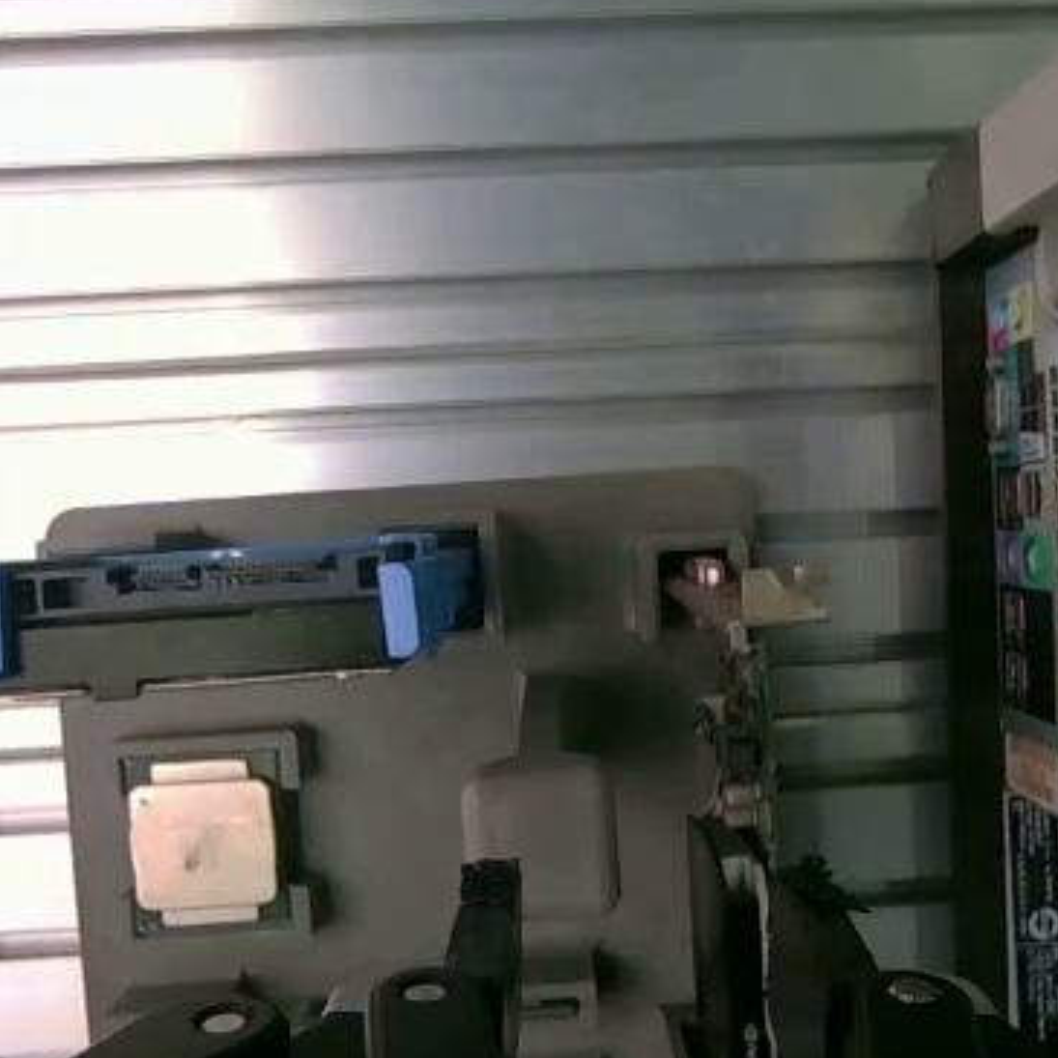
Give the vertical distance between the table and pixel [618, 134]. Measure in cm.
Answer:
About 0.0 centimeters.
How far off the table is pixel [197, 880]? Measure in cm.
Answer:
About 2.0 centimeters.
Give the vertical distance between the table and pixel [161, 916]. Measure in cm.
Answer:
About 1.6 centimeters.
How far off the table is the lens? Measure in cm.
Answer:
About 35.8 centimeters.
